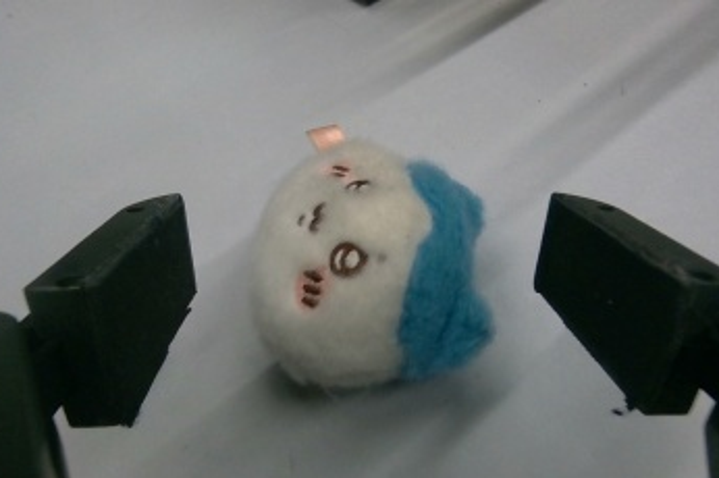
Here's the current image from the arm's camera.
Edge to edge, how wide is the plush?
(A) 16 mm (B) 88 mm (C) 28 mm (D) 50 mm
D
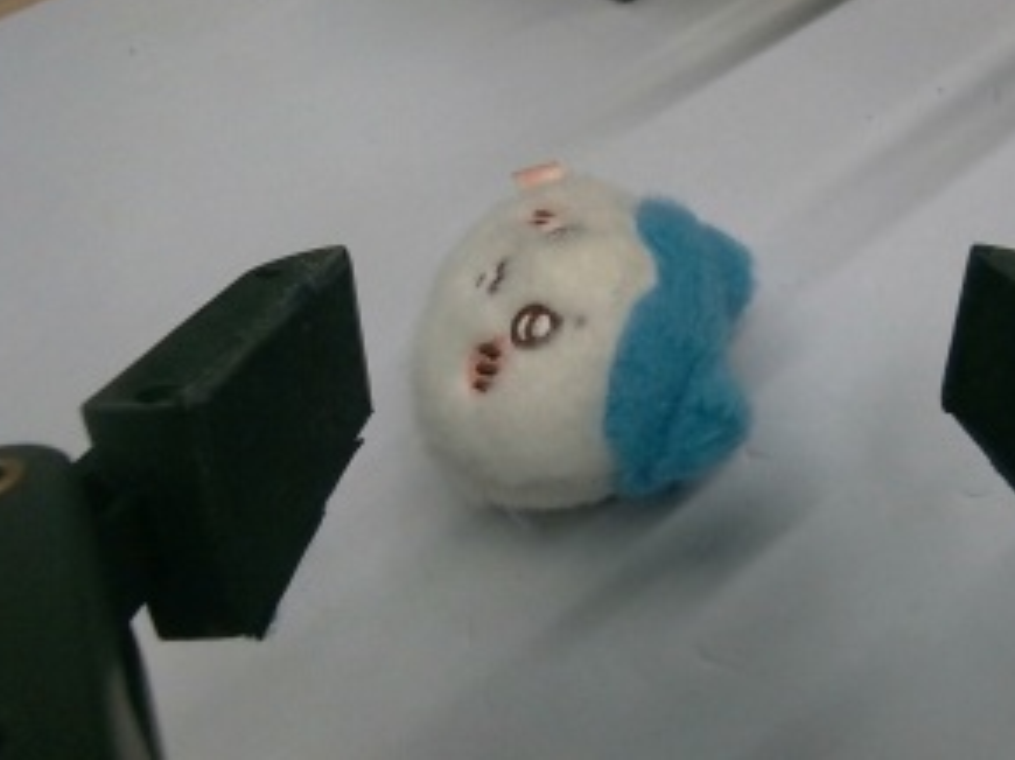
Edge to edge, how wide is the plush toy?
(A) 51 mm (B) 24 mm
A
